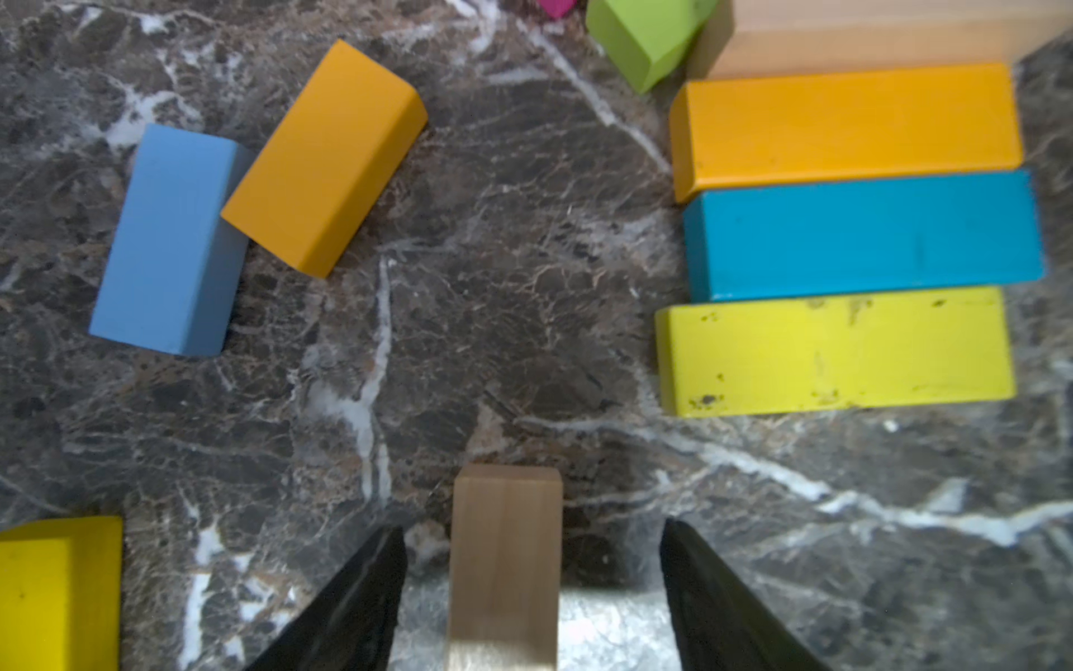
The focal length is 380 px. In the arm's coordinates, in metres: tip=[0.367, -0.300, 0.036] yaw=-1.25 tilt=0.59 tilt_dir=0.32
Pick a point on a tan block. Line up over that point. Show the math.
Tan block: pixel (504, 570)
Where the gripper would land: (527, 533)
Offset right in the image ≈ -0.006 m
Offset up in the image ≈ -0.009 m
Image right, in the arm's axes = (cos(yaw), sin(yaw)) = (cos(-1.25), sin(-1.25)) = (0.315, -0.949)
Image up, in the arm's axes = (-sin(yaw), cos(yaw)) = (0.949, 0.315)
Move = offset right × image right + offset up × image up = -0.006 × (0.315, -0.949) + (-0.009) × (0.949, 0.315) = (-0.010, 0.003) m
Goal = tip + move = (0.367, -0.300) + (-0.010, 0.003) = (0.357, -0.297) m
Length of the move = √((-0.010)² + 0.003²) = 0.010 m
Already lined up (within 0.02 m)? 0.010 < 0.02, so yes
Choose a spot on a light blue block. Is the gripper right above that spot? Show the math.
Light blue block: pixel (169, 245)
Where the gripper would land: (527, 533)
Offset right in the image ≈ -0.102 m
Offset up in the image ≈ 0.074 m
Image right, in the arm's axes = (cos(yaw), sin(yaw)) = (cos(-1.25), sin(-1.25)) = (0.315, -0.949)
Image up, in the arm's axes = (-sin(yaw), cos(yaw)) = (0.949, 0.315)
Move = offset right × image right + offset up × image up = -0.102 × (0.315, -0.949) + 0.074 × (0.949, 0.315) = (0.038, 0.120) m
Goal = tip + move = (0.367, -0.300) + (0.038, 0.120) = (0.405, -0.180) m
Length of the move = √(0.038² + 0.120²) = 0.126 m
Lined up (within 0.02 m)? 0.126 ≥ 0.02, so no
